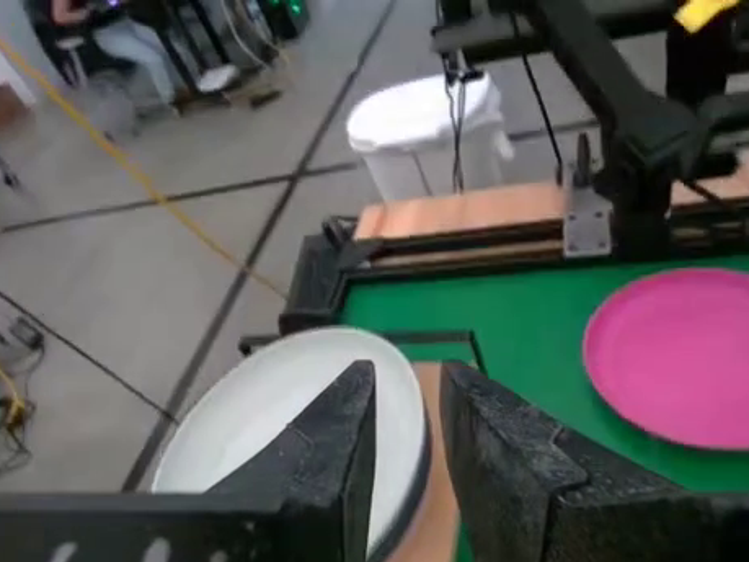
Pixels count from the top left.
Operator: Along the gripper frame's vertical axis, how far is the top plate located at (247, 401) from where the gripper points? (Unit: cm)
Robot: 13.9 centimetres down.
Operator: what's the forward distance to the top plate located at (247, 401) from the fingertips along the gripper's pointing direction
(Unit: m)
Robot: Around 0.228 metres.
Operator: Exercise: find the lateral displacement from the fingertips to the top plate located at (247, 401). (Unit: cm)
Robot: 9.2 centimetres left.
